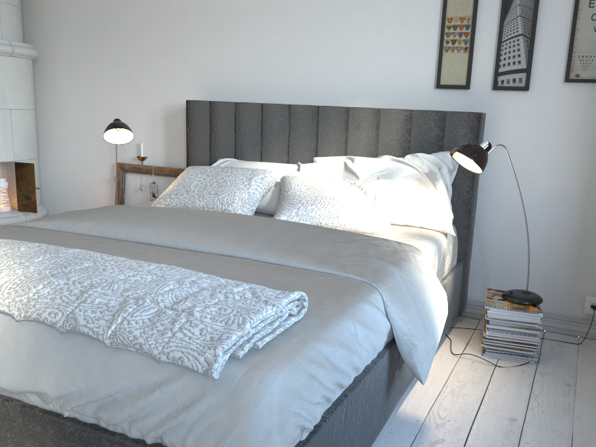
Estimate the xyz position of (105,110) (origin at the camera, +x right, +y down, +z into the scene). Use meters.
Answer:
(-1.26, -0.74, 4.01)

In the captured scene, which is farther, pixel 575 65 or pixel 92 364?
pixel 575 65

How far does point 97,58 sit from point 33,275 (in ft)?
9.10

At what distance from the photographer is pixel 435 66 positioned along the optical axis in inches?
120

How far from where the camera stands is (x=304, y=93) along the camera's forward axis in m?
3.38

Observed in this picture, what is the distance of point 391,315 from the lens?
181 centimetres

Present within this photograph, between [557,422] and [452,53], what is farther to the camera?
[452,53]

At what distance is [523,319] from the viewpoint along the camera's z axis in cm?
253

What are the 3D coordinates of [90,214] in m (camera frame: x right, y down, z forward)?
(-0.82, -0.03, 2.41)

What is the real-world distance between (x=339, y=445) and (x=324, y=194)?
4.16ft

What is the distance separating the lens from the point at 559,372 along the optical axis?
248 centimetres

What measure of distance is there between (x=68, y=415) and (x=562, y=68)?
8.28ft

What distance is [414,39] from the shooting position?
10.1 feet

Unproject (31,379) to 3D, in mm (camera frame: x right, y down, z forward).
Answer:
(-600, 352, 1365)

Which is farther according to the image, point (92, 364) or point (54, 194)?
point (54, 194)

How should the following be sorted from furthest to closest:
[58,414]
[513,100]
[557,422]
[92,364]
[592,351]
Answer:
[513,100] > [592,351] > [557,422] > [58,414] > [92,364]

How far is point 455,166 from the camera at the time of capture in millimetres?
2871

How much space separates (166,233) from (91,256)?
0.47 m

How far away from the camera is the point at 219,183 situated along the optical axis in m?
2.76

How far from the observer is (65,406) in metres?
1.37

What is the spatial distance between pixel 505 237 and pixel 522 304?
48 cm

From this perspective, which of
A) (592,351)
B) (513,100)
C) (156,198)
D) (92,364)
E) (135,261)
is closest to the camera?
(92,364)

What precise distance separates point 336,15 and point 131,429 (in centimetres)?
253
